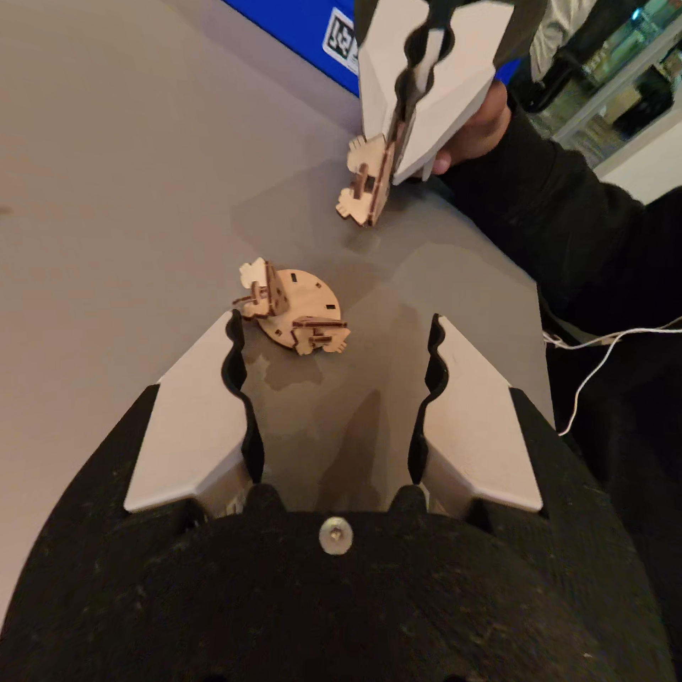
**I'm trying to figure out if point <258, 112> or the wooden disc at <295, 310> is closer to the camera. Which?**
wooden disc at <295, 310>

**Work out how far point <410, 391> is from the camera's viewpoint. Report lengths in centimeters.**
18.8

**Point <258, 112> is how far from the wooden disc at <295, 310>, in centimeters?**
18.2

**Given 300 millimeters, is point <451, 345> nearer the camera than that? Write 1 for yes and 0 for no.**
1

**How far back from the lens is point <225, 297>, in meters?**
0.159

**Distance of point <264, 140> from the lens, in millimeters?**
217

